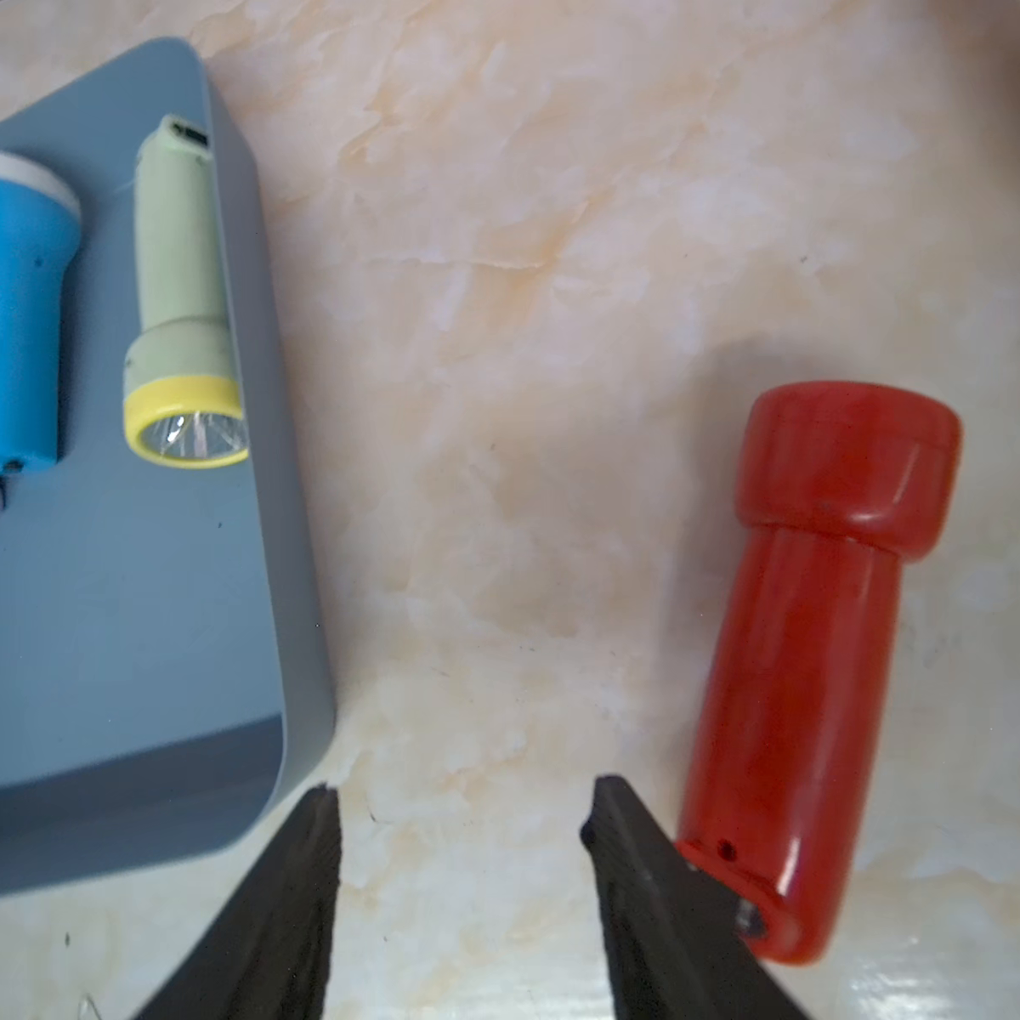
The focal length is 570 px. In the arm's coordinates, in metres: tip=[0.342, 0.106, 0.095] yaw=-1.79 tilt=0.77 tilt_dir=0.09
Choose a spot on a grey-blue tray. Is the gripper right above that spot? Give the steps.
Grey-blue tray: pixel (70, 688)
Where the gripper would land: (550, 751)
Gap right in the image ≈ -0.184 m
Gap up in the image ≈ 0.013 m
Image right, in the arm's axes = (cos(yaw), sin(yaw)) = (cos(-1.79), sin(-1.79)) = (-0.217, -0.976)
Image up, in the arm's axes = (-sin(yaw), cos(yaw)) = (0.976, -0.217)
Move = gap right · image right + gap up · image up = -0.184 · (-0.217, -0.976) + 0.013 · (0.976, -0.217) = (0.053, 0.177) m
New position = tip + move = (0.342, 0.106) + (0.053, 0.177) = (0.395, 0.283) m
Distance to move = √(0.053² + 0.177²) = 0.185 m
Lined up (within 0.02 m)? 0.185 ≥ 0.02, so no
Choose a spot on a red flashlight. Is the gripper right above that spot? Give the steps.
Red flashlight: pixel (852, 451)
Where the gripper would land: (550, 751)
Gap right in the image ≈ 0.079 m
Gap up in the image ≈ 0.070 m
Image right, in the arm's axes = (cos(yaw), sin(yaw)) = (cos(-1.79), sin(-1.79)) = (-0.217, -0.976)
Image up, in the arm's axes = (-sin(yaw), cos(yaw)) = (0.976, -0.217)
Move = gap right · image right + gap up · image up = 0.079 · (-0.217, -0.976) + 0.070 · (0.976, -0.217) = (0.051, -0.092) m
New position = tip + move = (0.342, 0.106) + (0.051, -0.092) = (0.393, 0.014) m
Distance to move = √(0.051² + (-0.092)²) = 0.105 m
Lined up (within 0.02 m)? 0.105 ≥ 0.02, so no
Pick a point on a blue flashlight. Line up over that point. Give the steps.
Blue flashlight: pixel (7, 203)
Where the gripper would land: (550, 751)
Gap right in the image ≈ -0.199 m
Gap up in the image ≈ 0.184 m
Image right, in the arm's axes = (cos(yaw), sin(yaw)) = (cos(-1.79), sin(-1.79)) = (-0.217, -0.976)
Image up, in the arm's axes = (-sin(yaw), cos(yaw)) = (0.976, -0.217)
Move = gap right · image right + gap up · image up = -0.199 · (-0.217, -0.976) + 0.184 · (0.976, -0.217) = (0.223, 0.154) m
New position = tip + move = (0.342, 0.106) + (0.223, 0.154) = (0.565, 0.260) m
Distance to move = √(0.223² + 0.154²) = 0.271 m
Lined up before moving (within 0.02 m)? 0.271 ≥ 0.02, so no
